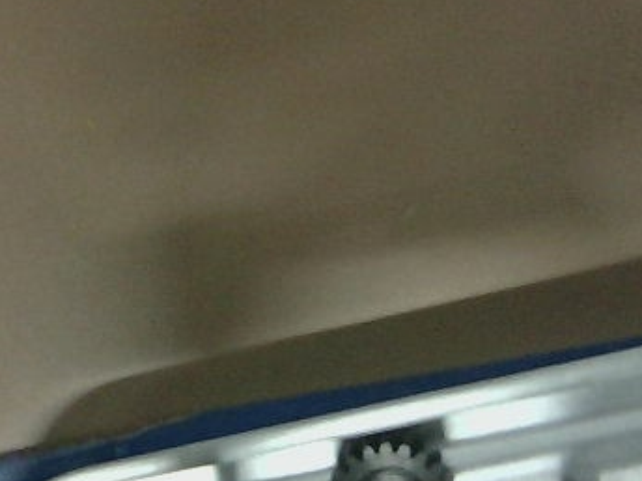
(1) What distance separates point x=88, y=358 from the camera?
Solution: Around 6.1 inches.
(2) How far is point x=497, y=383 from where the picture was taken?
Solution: Around 5.7 inches.
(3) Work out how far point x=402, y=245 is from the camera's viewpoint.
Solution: Around 5.9 inches.
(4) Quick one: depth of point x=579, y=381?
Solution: Around 5.8 inches.
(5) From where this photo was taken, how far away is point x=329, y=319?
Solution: Around 6.0 inches.
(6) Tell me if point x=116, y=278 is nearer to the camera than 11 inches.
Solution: Yes.
